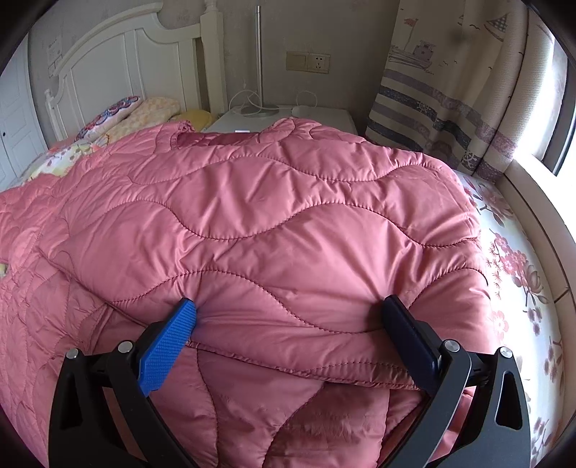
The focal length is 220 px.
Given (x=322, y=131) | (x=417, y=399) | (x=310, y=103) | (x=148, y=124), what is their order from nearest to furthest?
(x=417, y=399) < (x=322, y=131) < (x=148, y=124) < (x=310, y=103)

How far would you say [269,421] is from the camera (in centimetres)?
7.1

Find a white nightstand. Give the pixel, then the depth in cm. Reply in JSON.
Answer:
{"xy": [324, 119], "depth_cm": 72.2}

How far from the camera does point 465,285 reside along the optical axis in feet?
0.286

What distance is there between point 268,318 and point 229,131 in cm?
70.3

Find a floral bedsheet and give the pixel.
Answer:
[518,274]

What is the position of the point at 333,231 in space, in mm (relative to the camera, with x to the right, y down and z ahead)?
(22, -3, 109)

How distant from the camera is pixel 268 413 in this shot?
0.240ft

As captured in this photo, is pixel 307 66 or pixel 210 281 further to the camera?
pixel 307 66

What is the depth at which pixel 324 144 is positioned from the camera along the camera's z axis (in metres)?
0.152

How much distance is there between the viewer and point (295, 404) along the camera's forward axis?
0.076 meters

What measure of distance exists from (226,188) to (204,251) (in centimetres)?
4.1

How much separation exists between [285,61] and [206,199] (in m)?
0.891

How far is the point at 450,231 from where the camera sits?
109 millimetres

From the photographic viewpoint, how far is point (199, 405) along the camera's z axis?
7.4 cm

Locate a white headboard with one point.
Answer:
(119, 72)

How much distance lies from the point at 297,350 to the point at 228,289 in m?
0.043

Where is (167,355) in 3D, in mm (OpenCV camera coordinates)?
(-50, 48, 72)

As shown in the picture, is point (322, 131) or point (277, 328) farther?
point (322, 131)

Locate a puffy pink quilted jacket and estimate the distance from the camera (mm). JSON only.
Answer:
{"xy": [274, 223], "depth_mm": 115}

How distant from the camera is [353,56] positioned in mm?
637

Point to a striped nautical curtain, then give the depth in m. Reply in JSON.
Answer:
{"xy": [443, 108], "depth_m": 0.350}
